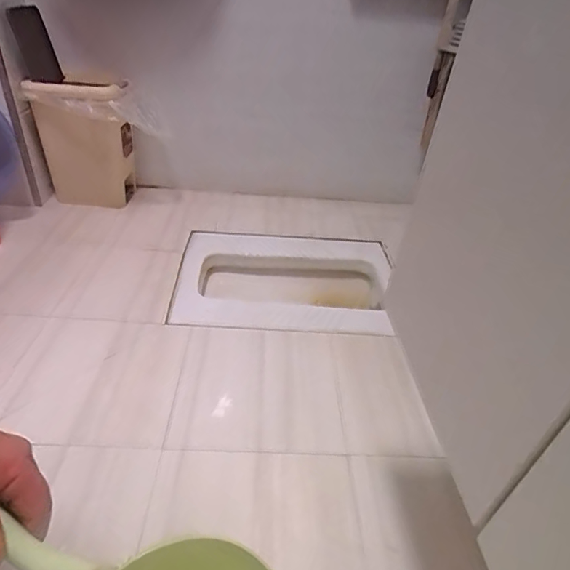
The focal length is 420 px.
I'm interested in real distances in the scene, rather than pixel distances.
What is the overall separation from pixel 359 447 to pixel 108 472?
1.324ft

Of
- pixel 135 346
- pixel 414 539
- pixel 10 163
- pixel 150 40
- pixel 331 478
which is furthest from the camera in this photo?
pixel 150 40

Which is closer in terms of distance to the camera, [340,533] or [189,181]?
[340,533]

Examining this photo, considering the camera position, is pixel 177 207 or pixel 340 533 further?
pixel 177 207

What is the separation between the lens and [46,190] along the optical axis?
1.29 metres

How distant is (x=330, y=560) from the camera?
56.9cm

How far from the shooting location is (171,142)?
1.36m

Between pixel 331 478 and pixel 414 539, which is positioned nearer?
pixel 414 539

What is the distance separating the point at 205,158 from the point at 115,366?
0.81m

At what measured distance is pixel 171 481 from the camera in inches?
25.08

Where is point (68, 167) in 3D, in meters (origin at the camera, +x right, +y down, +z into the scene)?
(-0.659, -0.358, 1.268)

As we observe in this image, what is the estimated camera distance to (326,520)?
1.986ft

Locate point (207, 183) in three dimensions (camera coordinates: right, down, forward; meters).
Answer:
(-0.267, -0.350, 1.436)

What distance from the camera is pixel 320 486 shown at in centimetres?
64.2

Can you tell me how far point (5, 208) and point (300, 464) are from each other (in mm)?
1127

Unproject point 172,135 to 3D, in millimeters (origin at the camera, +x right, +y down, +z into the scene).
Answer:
(-367, -488, 1357)

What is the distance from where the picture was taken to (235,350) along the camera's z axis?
873 mm

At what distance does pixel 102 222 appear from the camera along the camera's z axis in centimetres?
126.1

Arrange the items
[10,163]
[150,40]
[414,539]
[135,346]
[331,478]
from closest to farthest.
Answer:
[414,539] → [331,478] → [135,346] → [10,163] → [150,40]

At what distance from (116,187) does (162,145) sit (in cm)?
20.5

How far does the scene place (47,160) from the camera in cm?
125.3

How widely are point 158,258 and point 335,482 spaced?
2.492 feet

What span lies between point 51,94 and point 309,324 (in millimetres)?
895
